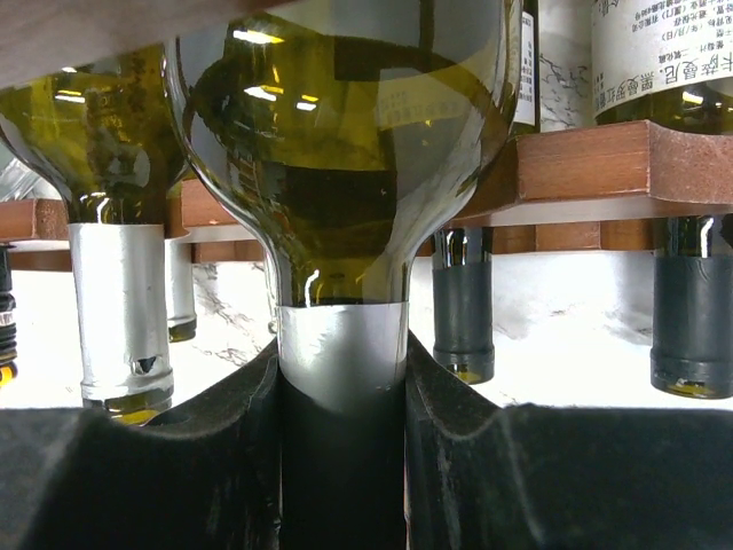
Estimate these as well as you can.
nearest to cam (point (387, 380)|point (417, 306)): point (387, 380)
farther object (point (219, 311) | point (483, 338)): point (219, 311)
farther from camera (point (304, 512) vs point (93, 315)): point (93, 315)
